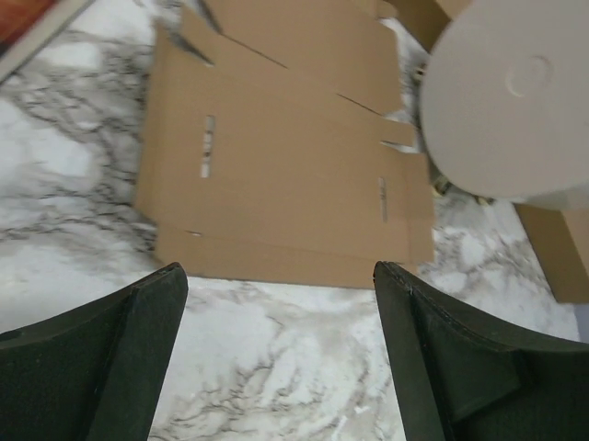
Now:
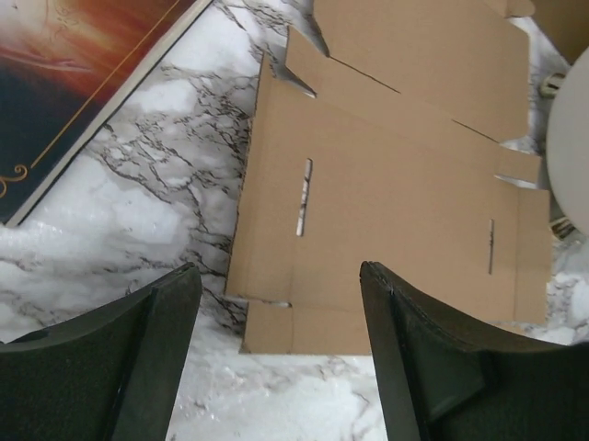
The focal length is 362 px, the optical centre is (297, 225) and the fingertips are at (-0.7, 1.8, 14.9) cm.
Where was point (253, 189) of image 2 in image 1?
[157, 137]
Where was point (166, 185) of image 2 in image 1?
[77, 127]
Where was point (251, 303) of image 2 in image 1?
[163, 231]
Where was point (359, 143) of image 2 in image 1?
[256, 107]
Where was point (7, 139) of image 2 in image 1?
out of view
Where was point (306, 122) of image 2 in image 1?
[205, 86]
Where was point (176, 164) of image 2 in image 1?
[86, 111]
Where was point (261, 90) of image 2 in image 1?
[159, 55]
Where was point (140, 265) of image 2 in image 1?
[54, 193]
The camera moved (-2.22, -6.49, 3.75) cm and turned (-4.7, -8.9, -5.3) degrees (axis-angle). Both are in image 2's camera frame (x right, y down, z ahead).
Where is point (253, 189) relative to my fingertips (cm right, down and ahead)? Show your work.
Same point in image 1: (157, 137)
Lens distortion: small
Without the rotation = (157, 137) rotated by (4.7, 8.9, 5.3) degrees = (226, 100)
Parallax in y = 100 - 189 = -89 px
Pixels from centre = 100 - 225 = -125 px
Depth = (focal length * move down - pixels from centre * move ahead) / parallax = (362 * (-6.49) - (-125) * 3.75) / (-89) = (-2349.38 - (-468.75)) / (-89) = -1880.63 / (-89) = 21.1 cm
Right of the camera = (x - centre x) * depth / focal length = (253 - 297) * 21.1 / 362 = -2.6 cm
Down from the camera = (y - centre y) * depth / focal length = (189 - 225) * 21.1 / 362 = -2.1 cm
Offset = (right, down, depth) - fingertips = (-2.6, -2.1, 21.1) - (-0.7, 1.8, 14.9) = (-1.9, -3.9, 6.2) cm
Would closing now pinch that exact spot? no
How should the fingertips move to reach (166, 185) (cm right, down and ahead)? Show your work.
Same point in image 1: (77, 127)
Lens distortion: small
Without the rotation = (77, 127) rotated by (4.7, 8.9, 5.3) degrees = (154, 86)
Parallax in y = 86 - 185 = -99 px
Pixels from centre = 86 - 225 = -139 px
Depth = (focal length * move down - pixels from centre * move ahead) / parallax = (362 * (-6.49) - (-139) * 3.75) / (-99) = (-2349.38 - (-521.25)) / (-99) = -1828.13 / (-99) = 18.5 cm
Right of the camera = (x - centre x) * depth / focal length = (166 - 297) * 18.5 / 362 = -6.7 cm
Down from the camera = (y - centre y) * depth / focal length = (185 - 225) * 18.5 / 362 = -2.0 cm
Offset = (right, down, depth) - fingertips = (-6.7, -2.0, 18.5) - (-0.7, 1.8, 14.9) = (-6.0, -3.8, 3.6) cm
Would closing now pinch that exact spot? no
